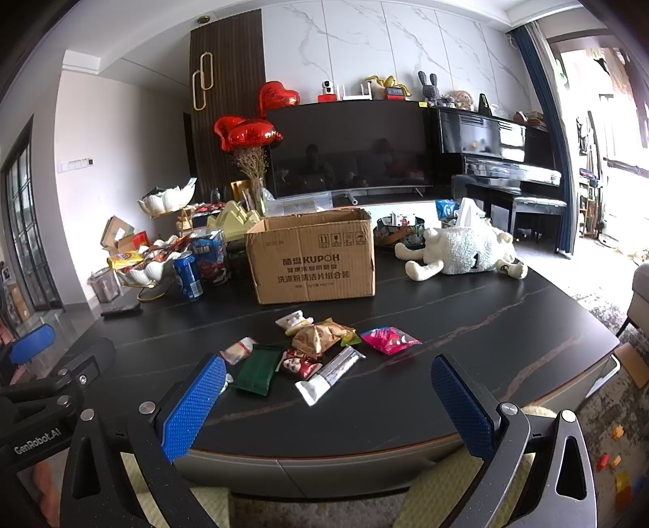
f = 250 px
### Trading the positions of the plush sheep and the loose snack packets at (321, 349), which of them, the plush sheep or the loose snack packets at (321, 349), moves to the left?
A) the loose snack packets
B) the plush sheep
B) the plush sheep

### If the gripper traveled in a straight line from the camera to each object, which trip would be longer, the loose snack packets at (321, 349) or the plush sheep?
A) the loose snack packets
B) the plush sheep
B) the plush sheep

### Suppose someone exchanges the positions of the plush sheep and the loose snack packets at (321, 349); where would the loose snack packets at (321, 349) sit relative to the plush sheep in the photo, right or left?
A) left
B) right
B) right

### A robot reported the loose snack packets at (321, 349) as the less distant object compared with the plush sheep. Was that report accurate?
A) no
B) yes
B) yes

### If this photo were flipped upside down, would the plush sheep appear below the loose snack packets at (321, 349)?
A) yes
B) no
A) yes

